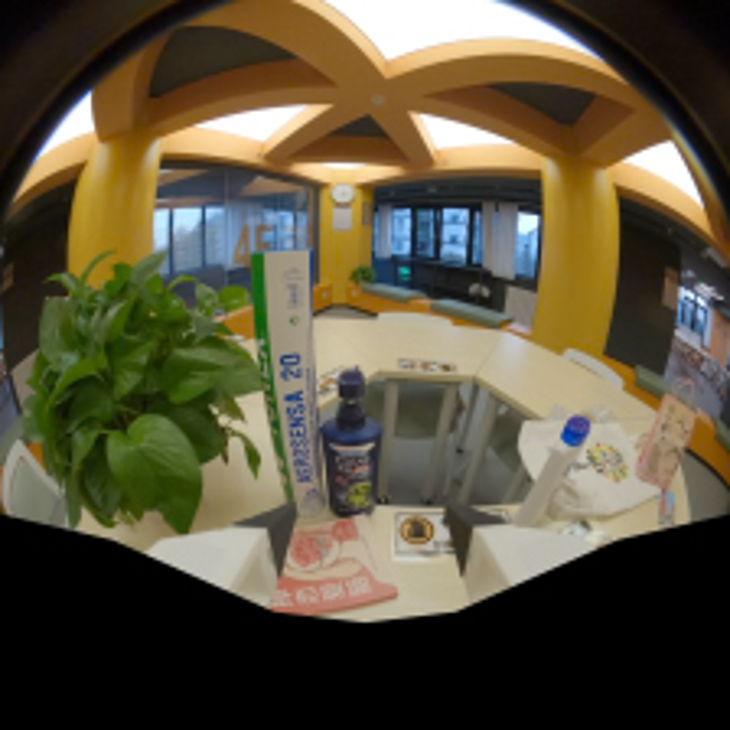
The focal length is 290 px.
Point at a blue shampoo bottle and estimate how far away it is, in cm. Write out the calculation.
Position in the image: (350, 441)
Edges: (322, 446), (381, 438)
Apparent size = sqrt((381 - 322)^2 + (446 - 438)^2) = 60 px
Actual size ≈ 7.6 cm
Distance from the camera = focal length * actual size / apparent size = 290 * 7.6 / 60 = 36.7 cm
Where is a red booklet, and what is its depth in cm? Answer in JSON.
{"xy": [330, 565], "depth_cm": 31.8}
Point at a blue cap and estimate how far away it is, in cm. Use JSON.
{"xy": [575, 428], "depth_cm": 29.5}
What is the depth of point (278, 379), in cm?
31.4
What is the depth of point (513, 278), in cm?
425.0
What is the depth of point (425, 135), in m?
2.150
